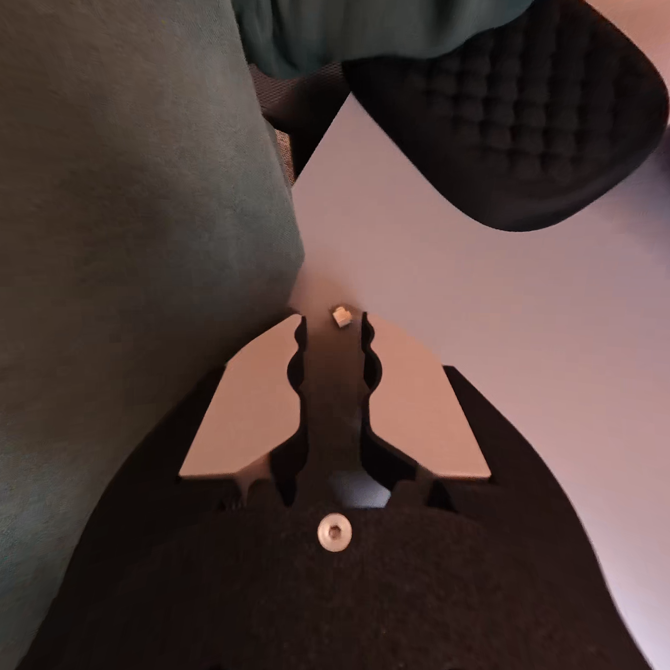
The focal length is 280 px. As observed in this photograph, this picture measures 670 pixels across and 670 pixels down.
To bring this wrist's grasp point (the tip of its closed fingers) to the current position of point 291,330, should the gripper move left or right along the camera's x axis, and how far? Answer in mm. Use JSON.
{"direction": "left", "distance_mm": 17}

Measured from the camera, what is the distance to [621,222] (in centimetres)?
15.3

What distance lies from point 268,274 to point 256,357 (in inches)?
1.72

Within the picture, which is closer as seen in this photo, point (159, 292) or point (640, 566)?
point (159, 292)

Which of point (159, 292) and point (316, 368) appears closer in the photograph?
point (159, 292)

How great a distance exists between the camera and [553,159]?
5.63 inches

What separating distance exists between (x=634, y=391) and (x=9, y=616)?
0.241m

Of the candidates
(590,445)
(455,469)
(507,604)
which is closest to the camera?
(507,604)

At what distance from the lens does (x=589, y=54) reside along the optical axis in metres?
0.151

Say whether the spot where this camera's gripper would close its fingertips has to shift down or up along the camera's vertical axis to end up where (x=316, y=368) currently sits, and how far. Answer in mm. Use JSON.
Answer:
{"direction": "down", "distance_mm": 26}

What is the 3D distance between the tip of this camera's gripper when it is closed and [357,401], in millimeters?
44

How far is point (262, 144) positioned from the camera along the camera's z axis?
0.321ft

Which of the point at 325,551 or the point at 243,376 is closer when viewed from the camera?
the point at 325,551

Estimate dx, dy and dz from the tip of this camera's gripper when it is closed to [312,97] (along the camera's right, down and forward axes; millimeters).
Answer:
(-15, -156, 50)

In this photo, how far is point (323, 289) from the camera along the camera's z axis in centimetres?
15.8

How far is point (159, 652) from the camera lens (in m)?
0.038

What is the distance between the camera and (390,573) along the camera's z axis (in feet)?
0.146

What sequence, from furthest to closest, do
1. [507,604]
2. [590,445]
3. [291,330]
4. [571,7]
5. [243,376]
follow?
[571,7] → [590,445] → [291,330] → [243,376] → [507,604]

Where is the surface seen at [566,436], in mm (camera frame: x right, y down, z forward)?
(112, 49, 136)

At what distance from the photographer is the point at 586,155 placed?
142mm

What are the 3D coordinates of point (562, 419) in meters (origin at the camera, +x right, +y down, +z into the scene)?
(0.111, 0.042, 0.138)

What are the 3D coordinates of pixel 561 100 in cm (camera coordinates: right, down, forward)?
(11.9, -12.3, 14.8)

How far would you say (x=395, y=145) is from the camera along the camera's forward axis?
17.1cm

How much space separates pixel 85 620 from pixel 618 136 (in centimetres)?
25.3

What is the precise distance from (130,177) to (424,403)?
0.304 feet

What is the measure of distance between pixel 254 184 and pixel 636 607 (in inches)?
9.23

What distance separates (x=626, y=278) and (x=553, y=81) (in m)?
0.112
